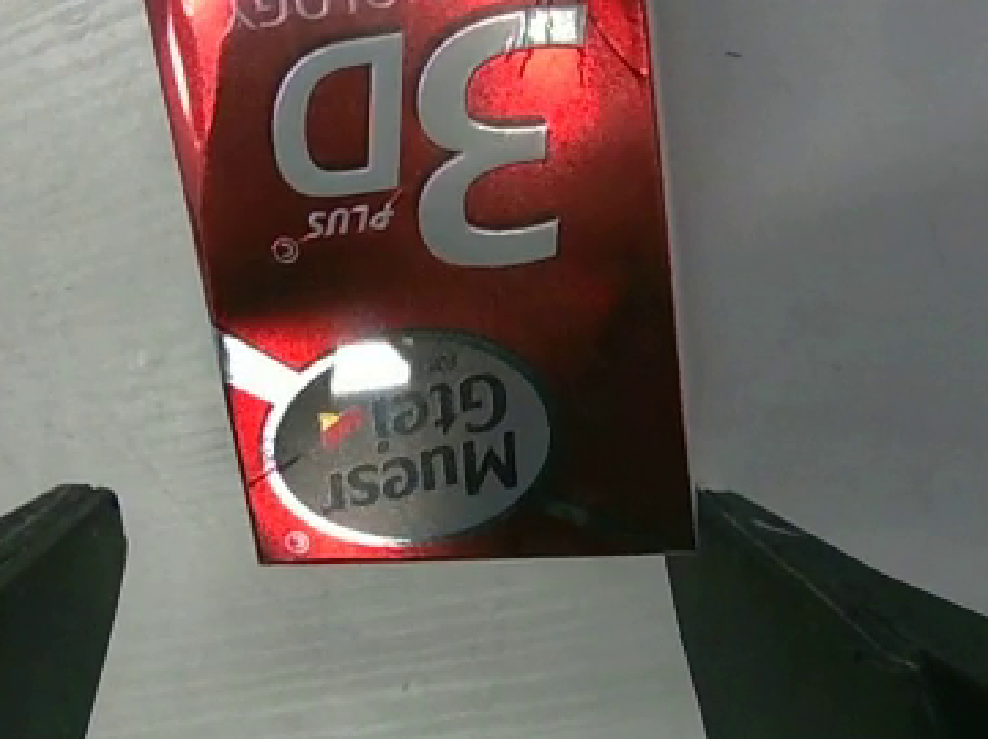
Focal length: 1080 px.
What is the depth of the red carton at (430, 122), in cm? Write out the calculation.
Physical size ≈ 5.0 cm
Endpoints: (175, 148), (652, 100)
Apparent size = √((652 - 175)² + (148 - 100)²) = 479 px
Distance = focal length · physical size / apparent size = 1080 · 5.0 / 479 = 11.3 cm
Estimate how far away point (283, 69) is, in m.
0.112
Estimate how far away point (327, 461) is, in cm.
12.2
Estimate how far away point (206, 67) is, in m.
0.113
